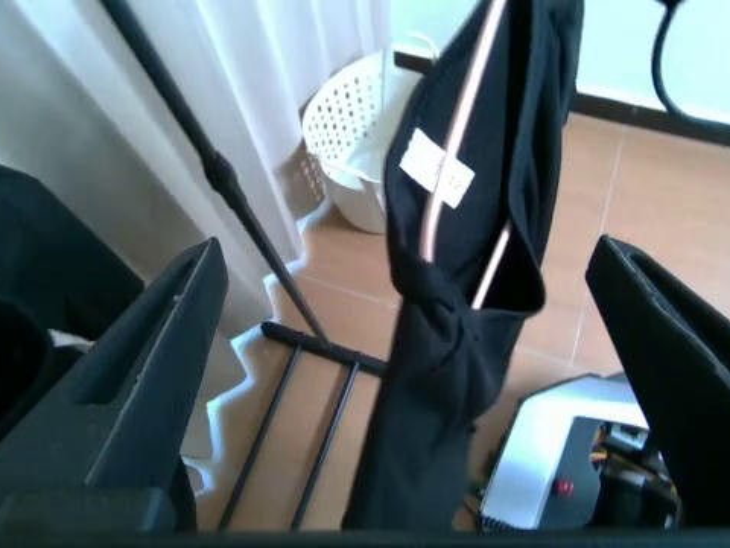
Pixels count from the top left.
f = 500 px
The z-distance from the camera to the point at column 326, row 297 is 1.46 m.
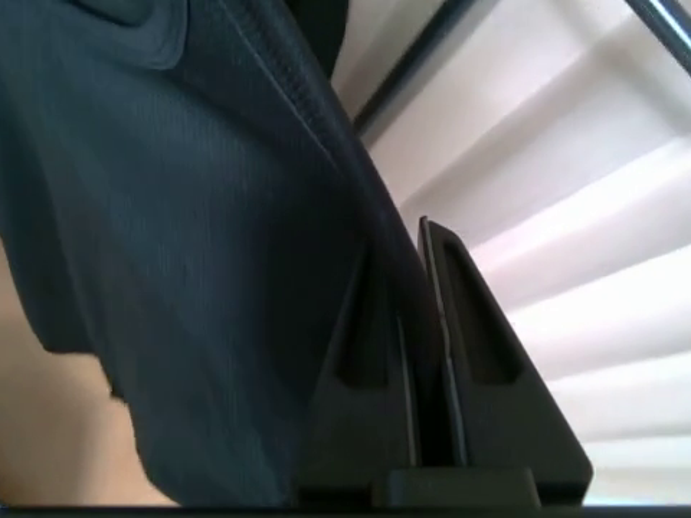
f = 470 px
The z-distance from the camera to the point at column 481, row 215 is 0.70 m.
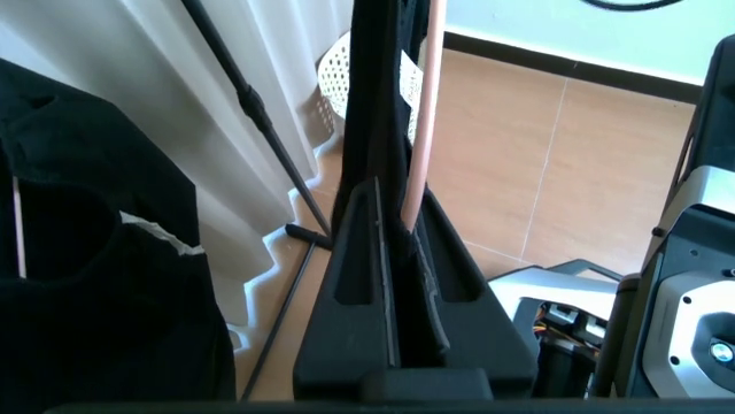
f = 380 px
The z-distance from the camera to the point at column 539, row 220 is 1.30 m.
